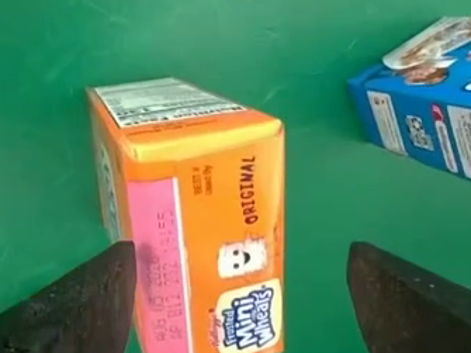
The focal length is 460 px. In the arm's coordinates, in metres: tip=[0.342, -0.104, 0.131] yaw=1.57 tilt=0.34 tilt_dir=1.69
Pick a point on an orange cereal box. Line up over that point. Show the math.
Orange cereal box: pixel (187, 225)
Going straight down, the gripper lands at: (228, 244)
Gap right in the image ≈ -0.010 m
Gap up in the image ≈ 0.007 m
Image right, in the arm's axes = (cos(yaw), sin(yaw)) = (cos(1.57), sin(1.57)) = (0.001, 1.000)
Image up, in the arm's axes = (-sin(yaw), cos(yaw)) = (-1.000, 0.001)
Move = gap right × image right + gap up × image up = -0.010 × (0.001, 1.000) + 0.007 × (-1.000, 0.001) = (-0.007, -0.010) m
Goal = tip + move = (0.342, -0.104) + (-0.007, -0.010) = (0.335, -0.114) m
Distance to move = √((-0.007)² + (-0.010)²) = 0.012 m
Lined up already (within 0.02 m)? 0.012 < 0.02, so yes
